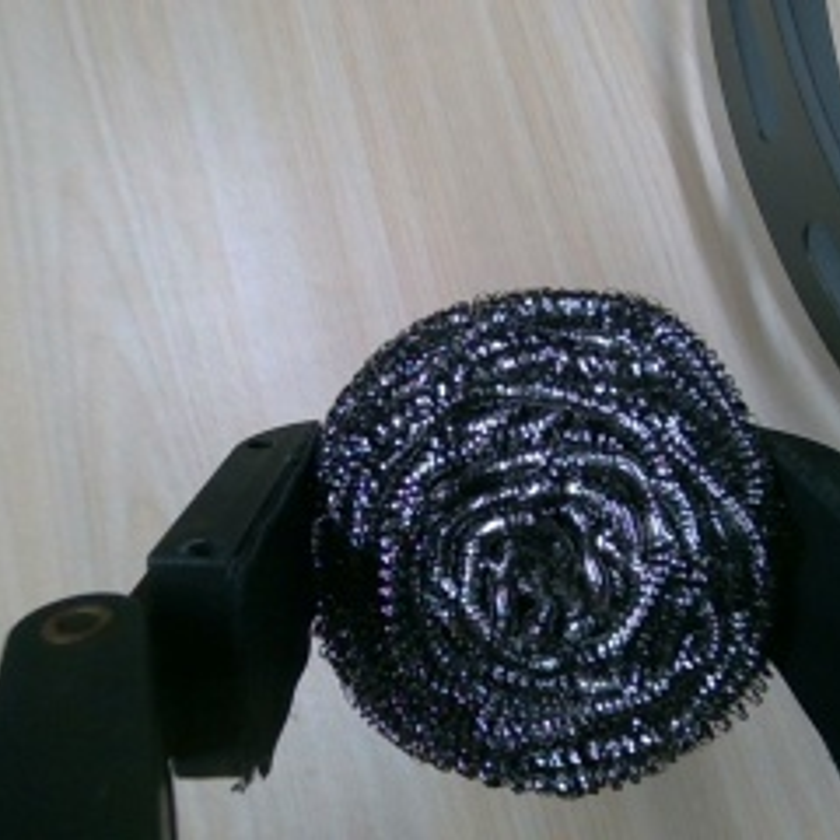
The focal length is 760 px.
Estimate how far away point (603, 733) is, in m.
0.07
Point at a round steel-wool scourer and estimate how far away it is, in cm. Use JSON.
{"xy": [544, 463], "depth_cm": 6.9}
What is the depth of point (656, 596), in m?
0.07
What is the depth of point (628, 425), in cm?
6.9
